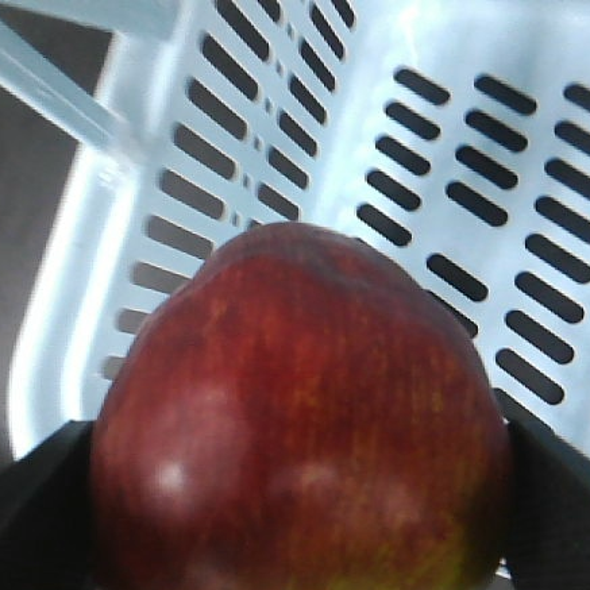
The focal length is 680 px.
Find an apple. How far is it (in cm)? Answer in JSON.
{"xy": [300, 465], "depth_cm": 8.5}
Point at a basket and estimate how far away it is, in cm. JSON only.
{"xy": [532, 151], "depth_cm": 31.5}
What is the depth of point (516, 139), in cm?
31.9
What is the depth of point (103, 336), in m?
0.213
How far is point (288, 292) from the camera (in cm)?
9.7
